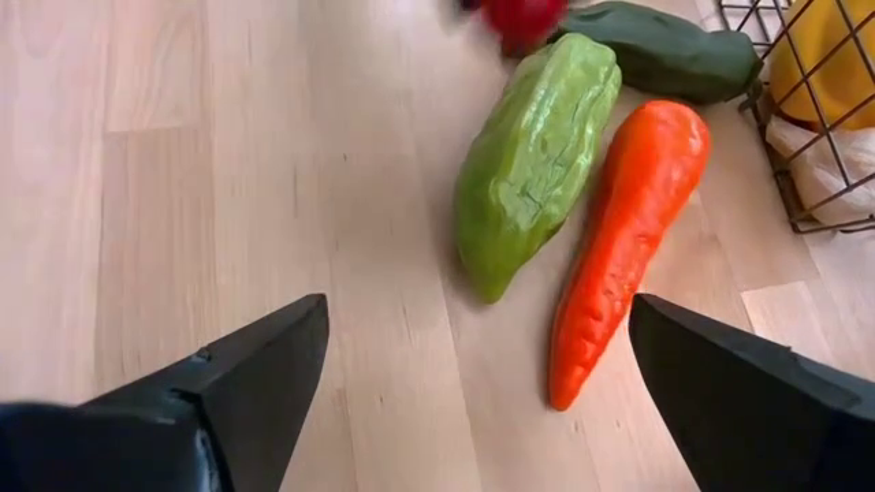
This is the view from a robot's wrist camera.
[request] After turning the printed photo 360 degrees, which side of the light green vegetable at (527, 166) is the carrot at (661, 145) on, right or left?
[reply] right
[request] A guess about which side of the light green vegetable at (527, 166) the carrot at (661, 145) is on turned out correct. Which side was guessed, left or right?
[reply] right
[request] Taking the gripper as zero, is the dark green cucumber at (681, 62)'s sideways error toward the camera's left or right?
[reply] right
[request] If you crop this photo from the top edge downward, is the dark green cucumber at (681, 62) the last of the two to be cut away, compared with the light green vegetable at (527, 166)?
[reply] no
